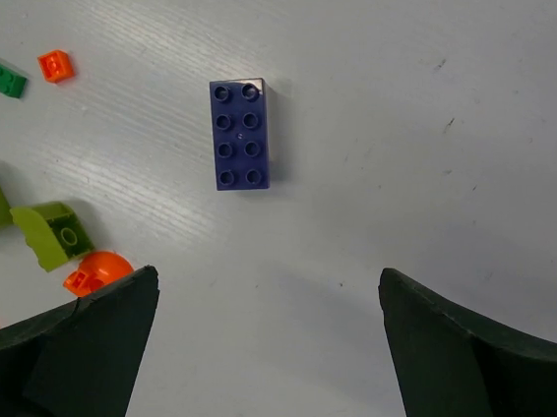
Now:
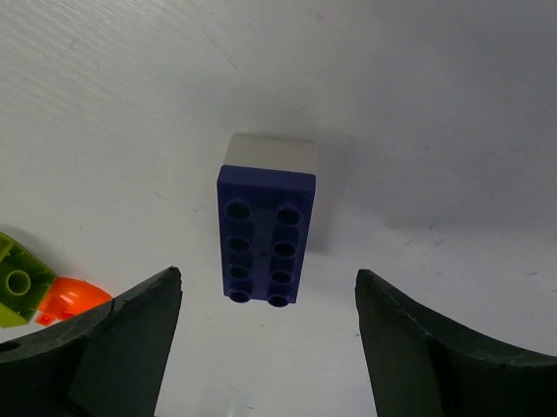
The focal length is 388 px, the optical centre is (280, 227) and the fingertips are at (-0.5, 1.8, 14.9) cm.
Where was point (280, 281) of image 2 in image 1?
[252, 153]
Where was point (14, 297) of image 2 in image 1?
[65, 243]
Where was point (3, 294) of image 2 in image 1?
[59, 236]
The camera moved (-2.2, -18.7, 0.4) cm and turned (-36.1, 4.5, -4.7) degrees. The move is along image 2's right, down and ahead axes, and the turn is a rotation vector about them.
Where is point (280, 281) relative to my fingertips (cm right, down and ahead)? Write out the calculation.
Match in image 1: (252, 153)
Lens distortion: small
With the camera's turn undone = (252, 153) rotated by (36.1, -4.5, 4.7) degrees = (223, -196)
Parallax in y = -196 - 281 = -477 px
Pixels from centre = -196 - 227 = -423 px
Depth = (focal length * move down - pixels from centre * move ahead) / parallax = (388 * (-18.7) - (-423) * 0.4) / (-477) = (-7255.6 - (-169.2)) / (-477) = -7086.4 / (-477) = 14.9 cm
Right of the camera = (x - centre x) * depth / focal length = (280 - 280) * 14.9 / 388 = 0.0 cm
Down from the camera = (y - centre y) * depth / focal length = (281 - 227) * 14.9 / 388 = 2.1 cm
From the fingertips = (right, down, depth) - fingertips = (0.0, 2.1, 14.9) - (-0.5, 1.8, 14.9) = (0.5, 0.3, 0.0) cm
Between the fingers? yes
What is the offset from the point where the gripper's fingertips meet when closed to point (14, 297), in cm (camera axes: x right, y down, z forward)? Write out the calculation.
Match in image 1: (65, 243)
Lens distortion: small
With the camera's turn undone = (65, 243) rotated by (36.1, -4.5, 4.7) degrees = (-22, -67)
Parallax in y = -67 - 297 = -364 px
Pixels from centre = -67 - 227 = -294 px
Depth = (focal length * move down - pixels from centre * move ahead) / parallax = (388 * (-18.7) - (-294) * 0.4) / (-364) = (-7255.6 - (-117.6)) / (-364) = -7138 / (-364) = 19.6 cm
Right of the camera ≈ -13.6 cm
Down from the camera ≈ 3.6 cm
From the fingertips = (right, down, depth) - fingertips = (-13.6, 3.6, 19.6) - (-0.5, 1.8, 14.9) = (-13.1, 1.8, 4.7) cm
Between the fingers? no
